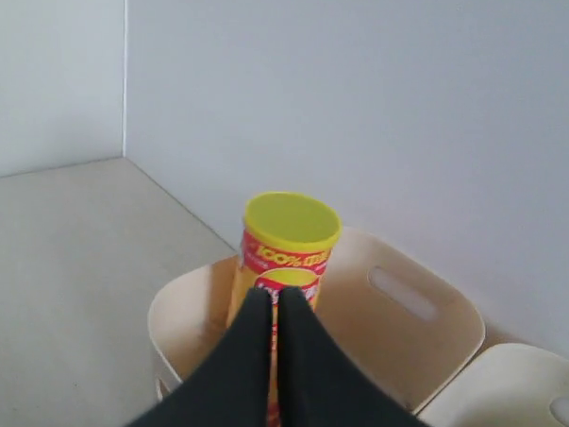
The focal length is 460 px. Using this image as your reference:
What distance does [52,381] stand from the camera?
0.442 m

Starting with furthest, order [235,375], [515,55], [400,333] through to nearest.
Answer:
1. [400,333]
2. [515,55]
3. [235,375]

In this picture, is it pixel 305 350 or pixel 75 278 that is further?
pixel 75 278

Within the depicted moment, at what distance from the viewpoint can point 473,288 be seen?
1.345ft

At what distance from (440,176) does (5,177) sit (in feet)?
2.219

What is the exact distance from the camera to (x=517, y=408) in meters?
0.384

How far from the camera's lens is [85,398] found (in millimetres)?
433

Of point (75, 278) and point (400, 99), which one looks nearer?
point (400, 99)

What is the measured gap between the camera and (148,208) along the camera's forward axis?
2.421ft

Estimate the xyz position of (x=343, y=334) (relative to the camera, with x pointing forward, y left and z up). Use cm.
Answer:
(51.8, -6.5, -13.3)

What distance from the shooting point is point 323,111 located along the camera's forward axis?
19.18 inches

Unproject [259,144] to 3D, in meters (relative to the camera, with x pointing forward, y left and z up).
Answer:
(0.576, 0.031, 0.087)

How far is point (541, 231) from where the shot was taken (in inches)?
14.10

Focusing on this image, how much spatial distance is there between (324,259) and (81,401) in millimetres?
273

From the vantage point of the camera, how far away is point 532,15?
1.066 feet

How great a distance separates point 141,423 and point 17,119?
2.543 ft

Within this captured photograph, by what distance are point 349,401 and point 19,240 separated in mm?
653

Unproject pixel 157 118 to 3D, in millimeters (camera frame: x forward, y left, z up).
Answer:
(753, 207, 155)

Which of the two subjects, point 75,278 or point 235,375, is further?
point 75,278

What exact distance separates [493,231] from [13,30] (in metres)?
0.659

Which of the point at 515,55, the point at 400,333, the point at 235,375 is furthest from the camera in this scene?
the point at 400,333

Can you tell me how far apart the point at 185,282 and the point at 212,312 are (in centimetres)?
4.5

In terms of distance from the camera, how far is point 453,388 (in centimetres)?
31.8
